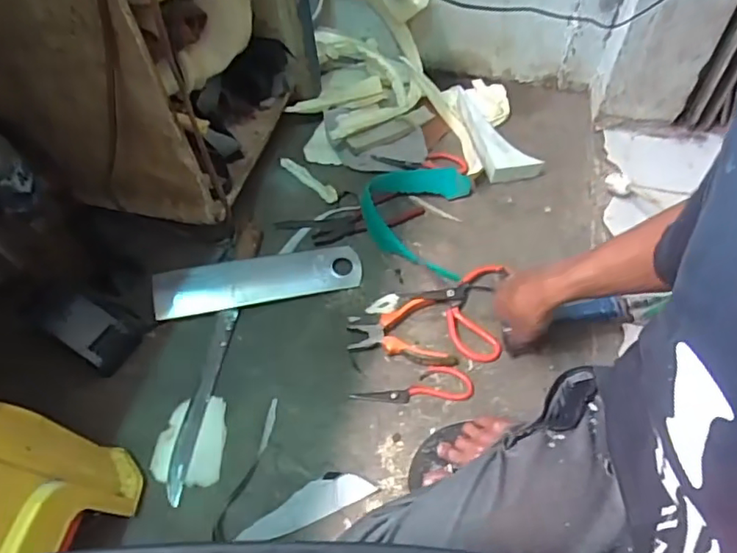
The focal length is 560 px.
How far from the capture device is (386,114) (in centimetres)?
109.3

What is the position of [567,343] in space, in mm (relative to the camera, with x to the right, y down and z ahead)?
(297, 99, 817)

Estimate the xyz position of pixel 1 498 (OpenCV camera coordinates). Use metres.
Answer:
(-0.346, 0.210, 0.552)

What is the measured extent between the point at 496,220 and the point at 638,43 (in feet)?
1.34

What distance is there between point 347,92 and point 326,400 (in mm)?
638

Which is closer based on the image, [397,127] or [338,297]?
[338,297]

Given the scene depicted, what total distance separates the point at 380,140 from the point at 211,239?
14.19 inches

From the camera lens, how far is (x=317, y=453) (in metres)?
0.74

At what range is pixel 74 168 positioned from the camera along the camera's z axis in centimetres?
82.8

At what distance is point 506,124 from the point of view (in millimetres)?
1112

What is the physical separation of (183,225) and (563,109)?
79.2 cm

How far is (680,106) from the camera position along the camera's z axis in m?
1.06

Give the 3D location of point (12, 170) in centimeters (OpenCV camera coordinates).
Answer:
(-44.1, -13.2, 72.5)

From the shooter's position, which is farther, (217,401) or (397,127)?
(397,127)

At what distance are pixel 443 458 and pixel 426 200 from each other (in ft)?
1.51

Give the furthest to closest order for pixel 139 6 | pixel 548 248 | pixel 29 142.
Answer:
pixel 548 248 → pixel 29 142 → pixel 139 6

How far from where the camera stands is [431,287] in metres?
0.86

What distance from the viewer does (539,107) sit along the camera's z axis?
1.16 metres

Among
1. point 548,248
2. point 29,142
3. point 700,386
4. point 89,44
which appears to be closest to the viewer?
point 700,386

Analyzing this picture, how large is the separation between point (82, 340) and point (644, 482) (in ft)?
2.29

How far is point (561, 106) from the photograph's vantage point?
3.811 feet

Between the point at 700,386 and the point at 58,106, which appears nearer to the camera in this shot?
the point at 700,386

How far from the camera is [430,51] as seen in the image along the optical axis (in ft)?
3.89
